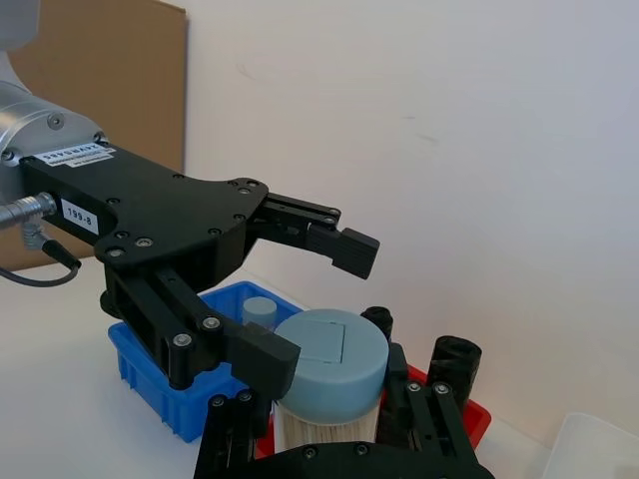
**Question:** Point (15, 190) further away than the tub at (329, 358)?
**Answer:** yes

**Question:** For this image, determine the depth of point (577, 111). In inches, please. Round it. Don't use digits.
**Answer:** sixteen inches

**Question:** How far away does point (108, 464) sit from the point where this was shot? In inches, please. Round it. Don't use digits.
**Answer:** sixteen inches

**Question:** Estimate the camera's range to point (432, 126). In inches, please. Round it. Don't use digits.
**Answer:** twenty-one inches

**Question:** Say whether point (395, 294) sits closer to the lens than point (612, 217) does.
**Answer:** no

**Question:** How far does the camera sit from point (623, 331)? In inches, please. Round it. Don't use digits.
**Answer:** seventeen inches

